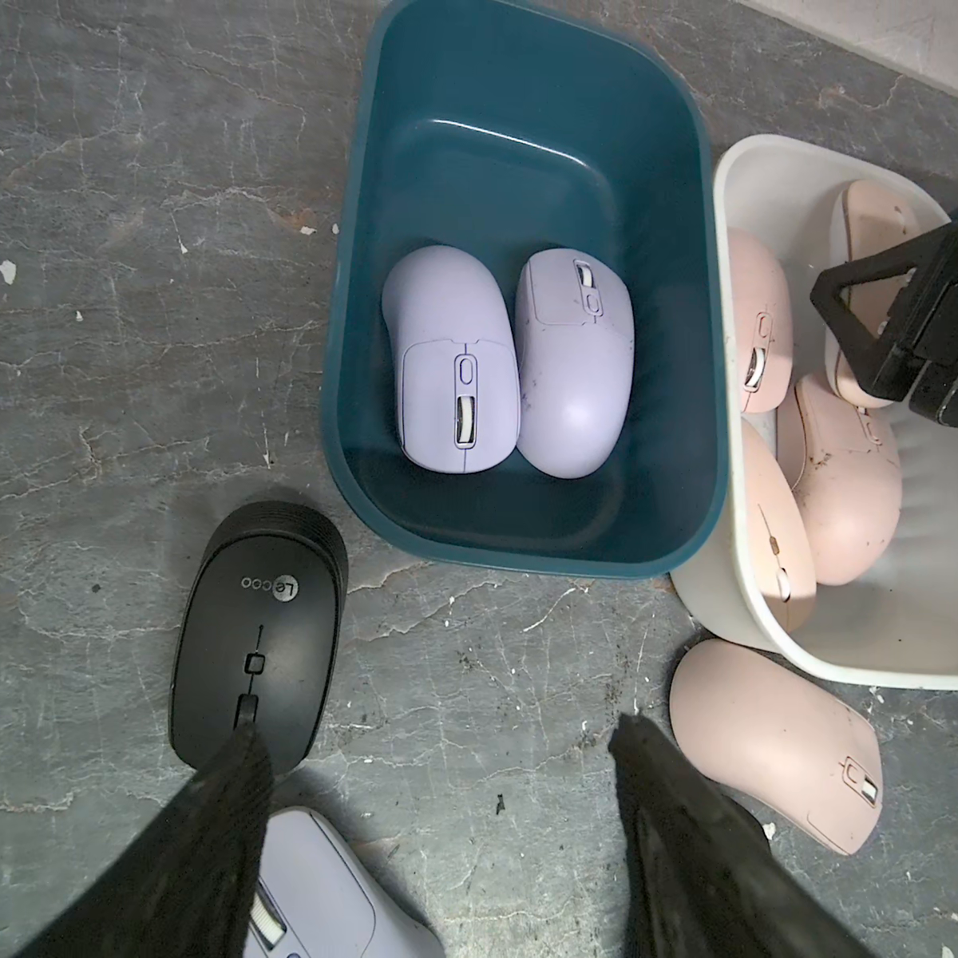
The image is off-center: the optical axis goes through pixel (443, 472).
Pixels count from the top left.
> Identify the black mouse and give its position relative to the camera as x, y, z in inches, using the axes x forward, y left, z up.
(8.0, 2.6, -1.9)
